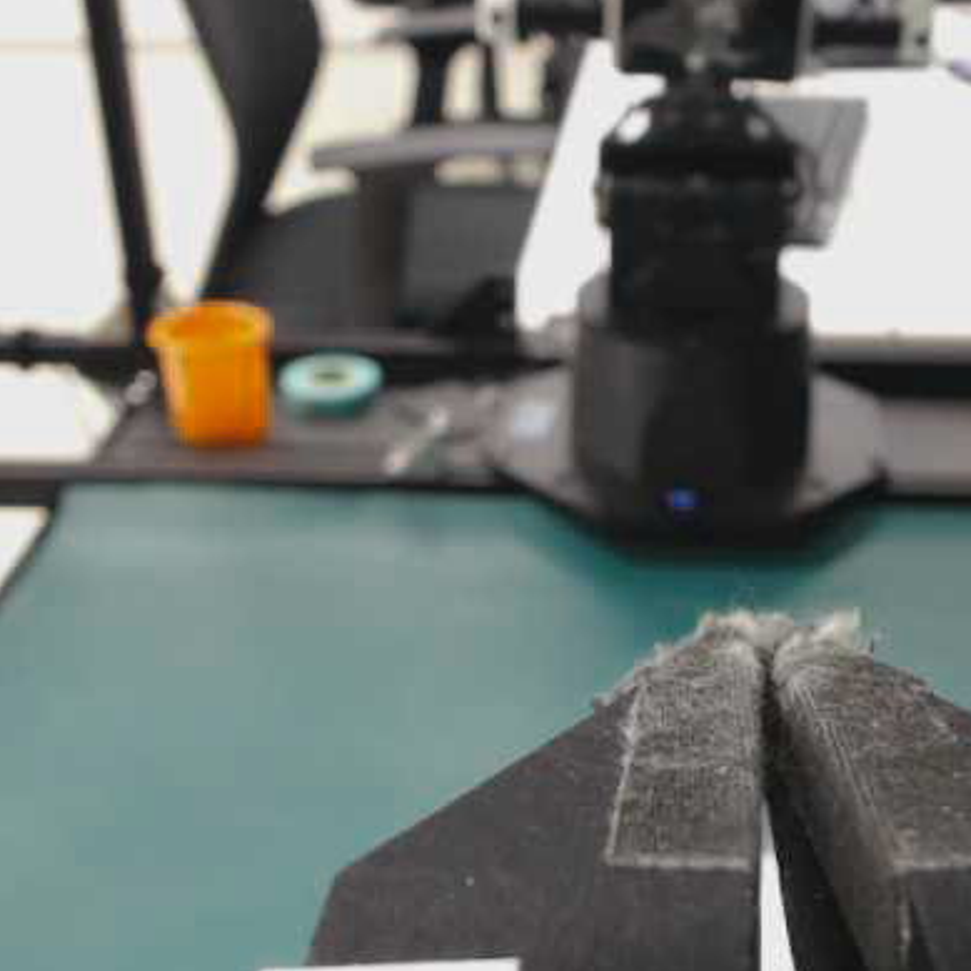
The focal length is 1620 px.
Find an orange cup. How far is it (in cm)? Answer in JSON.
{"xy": [213, 368], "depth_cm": 82.8}
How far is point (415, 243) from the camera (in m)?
1.797
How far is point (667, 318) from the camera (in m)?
0.766
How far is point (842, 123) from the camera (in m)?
1.454
